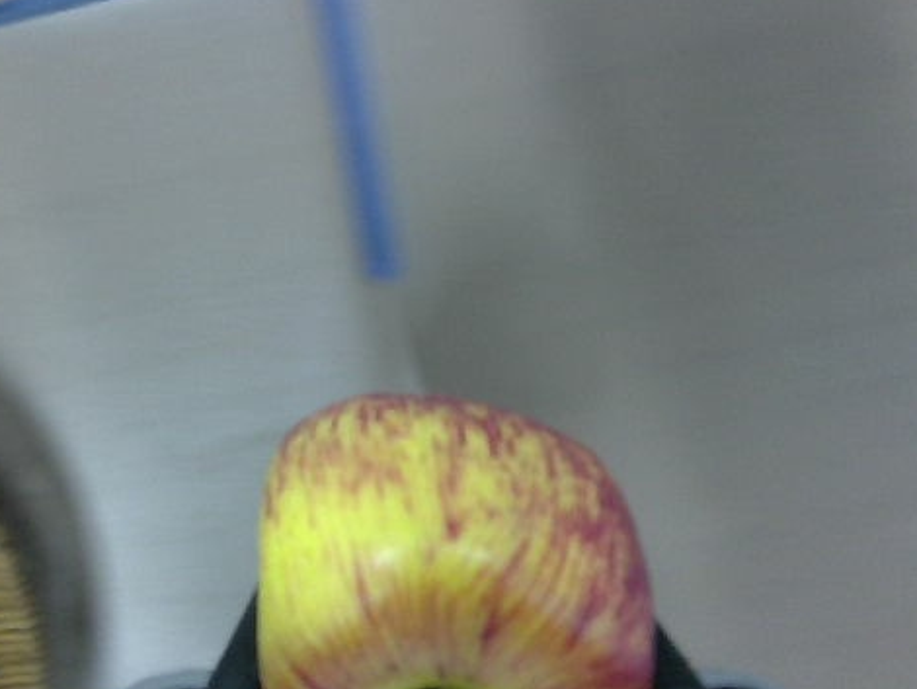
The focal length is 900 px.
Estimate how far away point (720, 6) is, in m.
0.286
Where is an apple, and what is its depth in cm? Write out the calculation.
Position in the image: (457, 615)
Opposite edges: (258, 597), (650, 597)
Size in the image = 650 - 258 = 392 px
Real size ~ 5.2 cm
Distance from the camera = focal length * real size / size in the image = 900 * 5.2 / 392 = 11.9 cm
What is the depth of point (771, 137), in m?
0.287
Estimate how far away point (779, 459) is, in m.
0.288
